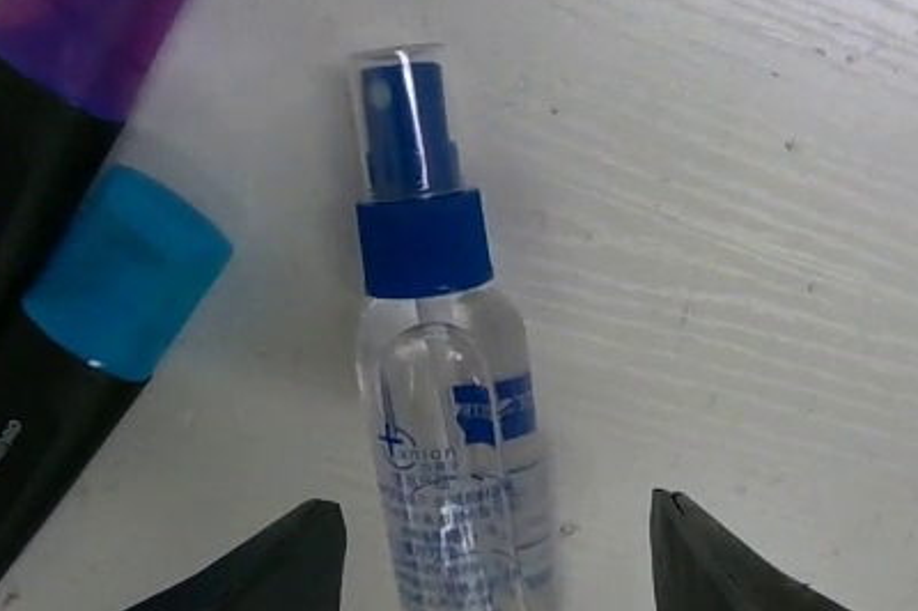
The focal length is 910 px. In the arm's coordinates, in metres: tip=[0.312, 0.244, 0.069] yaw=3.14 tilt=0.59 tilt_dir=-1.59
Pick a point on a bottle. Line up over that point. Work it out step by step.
Bottle: at (460, 446)
Where the gripper would land: (498, 478)
Gap right in the image ≈ -0.006 m
Gap up in the image ≈ 0.006 m
Image right, in the arm's axes = (cos(yaw), sin(yaw)) = (cos(3.14), sin(3.14)) = (-1.000, 0.002)
Image up, in the arm's axes = (-sin(yaw), cos(yaw)) = (-0.002, -1.000)
Move = gap right * image right + gap up * image up = -0.006 * (-1.000, 0.002) + 0.006 * (-0.002, -1.000) = (0.006, -0.006) m
Target = tip + move = (0.312, 0.244) + (0.006, -0.006) = (0.318, 0.238) m
Length of the move = sqrt(0.006^2 + (-0.006)^2) = 0.008 m
Lined up before moving (within 0.02 m)? 0.008 < 0.02, so yes
